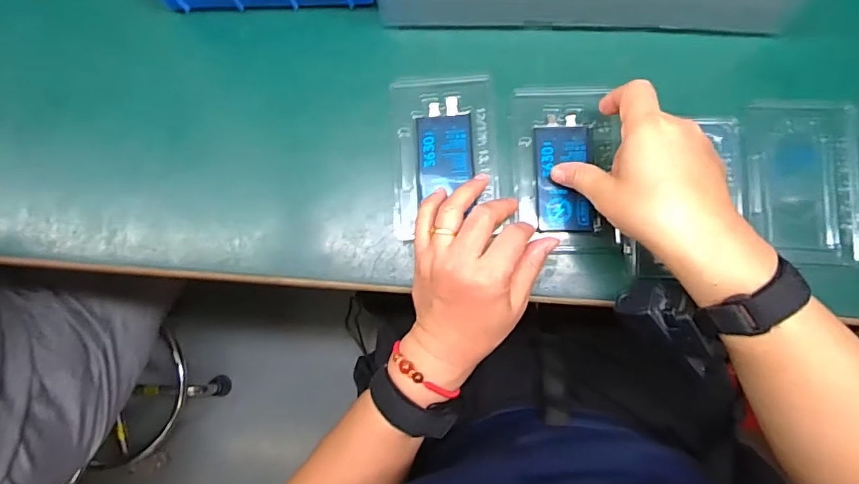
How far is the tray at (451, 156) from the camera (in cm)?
39.1
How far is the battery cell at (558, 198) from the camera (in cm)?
38.6
